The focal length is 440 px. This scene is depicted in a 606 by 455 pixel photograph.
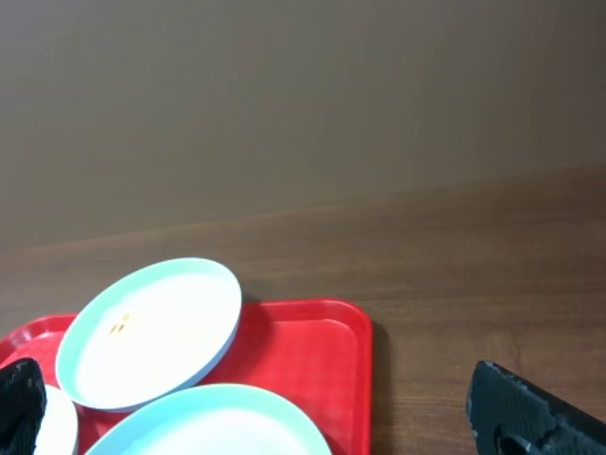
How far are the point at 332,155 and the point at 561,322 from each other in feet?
1.083

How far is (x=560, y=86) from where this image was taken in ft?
1.690

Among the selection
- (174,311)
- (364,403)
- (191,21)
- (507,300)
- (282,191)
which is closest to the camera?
(364,403)

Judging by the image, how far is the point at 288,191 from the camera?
2.056ft

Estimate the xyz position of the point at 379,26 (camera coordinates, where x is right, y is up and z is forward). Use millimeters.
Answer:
(86, 230, 510)

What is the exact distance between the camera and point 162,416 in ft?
1.055

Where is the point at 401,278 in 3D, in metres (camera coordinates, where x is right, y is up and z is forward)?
(0.094, -0.049, 0.443)

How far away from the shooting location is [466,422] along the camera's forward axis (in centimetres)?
29.3

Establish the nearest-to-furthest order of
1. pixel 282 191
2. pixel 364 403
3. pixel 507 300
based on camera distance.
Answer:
pixel 364 403, pixel 507 300, pixel 282 191

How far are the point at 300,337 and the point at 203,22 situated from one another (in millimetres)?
398

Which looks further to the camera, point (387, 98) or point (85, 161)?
point (85, 161)

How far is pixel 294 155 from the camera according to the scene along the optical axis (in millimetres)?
601

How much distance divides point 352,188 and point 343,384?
0.323 metres

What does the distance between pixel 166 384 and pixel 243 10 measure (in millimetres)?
427

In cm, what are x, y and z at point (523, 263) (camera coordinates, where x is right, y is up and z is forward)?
(19.8, -3.3, 42.3)

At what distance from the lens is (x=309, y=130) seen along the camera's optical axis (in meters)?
0.580

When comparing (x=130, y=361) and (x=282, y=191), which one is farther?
(x=282, y=191)

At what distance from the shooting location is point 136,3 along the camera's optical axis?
0.533 m

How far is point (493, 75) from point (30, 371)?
21.62 inches

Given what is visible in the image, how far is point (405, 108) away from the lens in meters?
0.550

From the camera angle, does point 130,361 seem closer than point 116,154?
Yes

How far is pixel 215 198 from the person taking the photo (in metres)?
0.650

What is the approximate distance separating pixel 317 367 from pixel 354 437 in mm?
73
